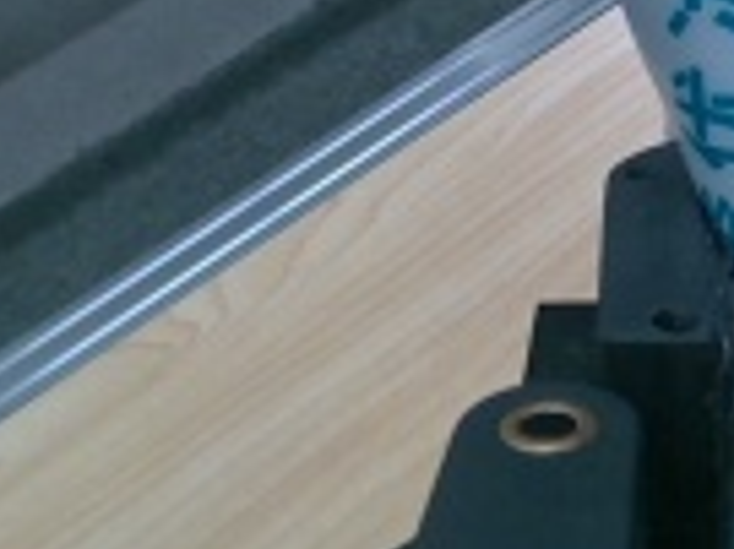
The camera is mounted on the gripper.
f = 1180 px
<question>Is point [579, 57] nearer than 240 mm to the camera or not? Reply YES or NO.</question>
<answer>NO</answer>
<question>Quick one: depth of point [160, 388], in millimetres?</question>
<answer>473 mm</answer>
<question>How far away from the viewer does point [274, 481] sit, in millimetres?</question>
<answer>431 mm</answer>
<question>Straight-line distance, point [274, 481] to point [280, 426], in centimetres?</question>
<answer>2.1 cm</answer>
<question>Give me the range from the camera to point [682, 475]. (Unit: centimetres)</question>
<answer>7.8 cm</answer>
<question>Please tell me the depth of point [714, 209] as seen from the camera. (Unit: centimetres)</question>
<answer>8.5 cm</answer>
